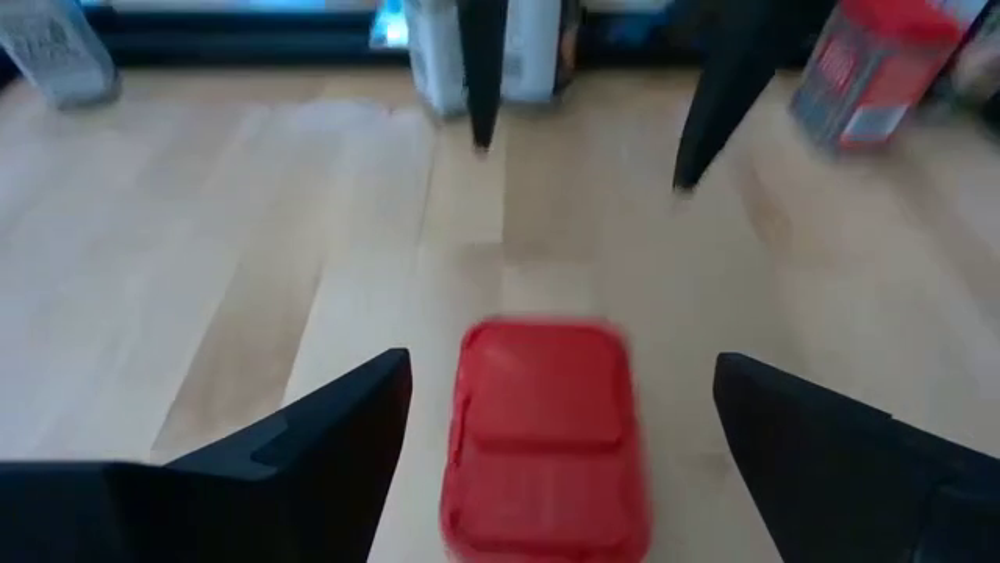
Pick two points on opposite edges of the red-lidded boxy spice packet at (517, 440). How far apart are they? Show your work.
Actual size ~ 4.7 cm
Edge pixels: (449, 440), (639, 440)
Size in the image = 639 - 449 = 190 px
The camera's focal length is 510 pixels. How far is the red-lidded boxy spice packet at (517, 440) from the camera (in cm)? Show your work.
Distance = focal length * actual size / size in the image = 510 * 4.7 / 190 = 12.6 cm
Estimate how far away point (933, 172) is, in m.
0.313
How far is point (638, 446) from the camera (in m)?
0.126
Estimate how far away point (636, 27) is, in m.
0.389
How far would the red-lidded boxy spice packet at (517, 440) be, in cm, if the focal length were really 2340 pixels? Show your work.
Distance = focal length * actual size / size in the image = 2340 * 4.7 / 190 = 57.9 cm
